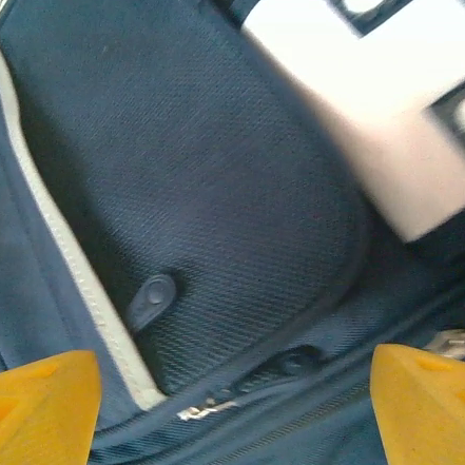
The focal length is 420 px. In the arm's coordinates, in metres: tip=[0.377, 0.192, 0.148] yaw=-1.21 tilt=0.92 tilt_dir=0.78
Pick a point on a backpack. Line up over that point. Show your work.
Backpack: pixel (183, 201)
Going straight down, the gripper lands at: (291, 368)
Error right in the picture ≈ -0.030 m
Error up in the picture ≈ 0.054 m
Picture right, in the arm's axes = (cos(yaw), sin(yaw)) = (cos(-1.21), sin(-1.21)) = (0.353, -0.936)
Picture up, in the arm's axes = (-sin(yaw), cos(yaw)) = (0.936, 0.353)
Move = error right * picture right + error up * picture up = -0.030 * (0.353, -0.936) + 0.054 * (0.936, 0.353) = (0.040, 0.047) m
Target = tip + move = (0.377, 0.192) + (0.040, 0.047) = (0.417, 0.239) m
Distance to move = sqrt(0.040^2 + 0.047^2) = 0.062 m
Lined up before the move (within 0.02 m)? 0.062 >= 0.02, so no
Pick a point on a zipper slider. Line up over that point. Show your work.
Zipper slider: pixel (193, 412)
Going straight down, the gripper lands at: (291, 368)
Error right in the picture ≈ -0.034 m
Error up in the picture ≈ -0.014 m
Picture right, in the arm's axes = (cos(yaw), sin(yaw)) = (cos(-1.21), sin(-1.21)) = (0.353, -0.936)
Picture up, in the arm's axes = (-sin(yaw), cos(yaw)) = (0.936, 0.353)
Move = error right * picture right + error up * picture up = -0.034 * (0.353, -0.936) + (-0.014) * (0.936, 0.353) = (-0.025, 0.027) m
Target = tip + move = (0.377, 0.192) + (-0.025, 0.027) = (0.352, 0.219) m
Distance to move = sqrt((-0.025)^2 + 0.027^2) = 0.037 m
Lined up before the move (within 0.02 m)? 0.037 >= 0.02, so no
